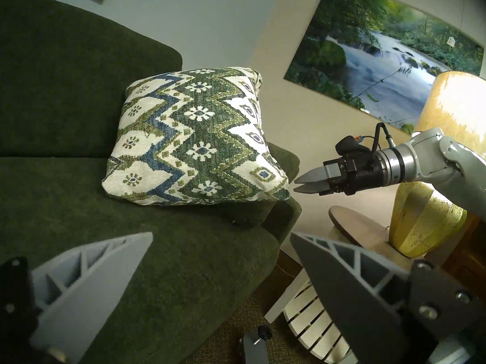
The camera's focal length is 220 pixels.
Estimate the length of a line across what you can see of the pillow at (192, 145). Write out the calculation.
Actual size ≈ 31.8 cm
Edge pixels: (188, 71), (196, 203)
Apparent size = √((196 - 188)² + (203 - 71)²) = 132 px
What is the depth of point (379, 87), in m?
1.220
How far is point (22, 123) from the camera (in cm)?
45.7
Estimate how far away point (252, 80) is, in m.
0.546
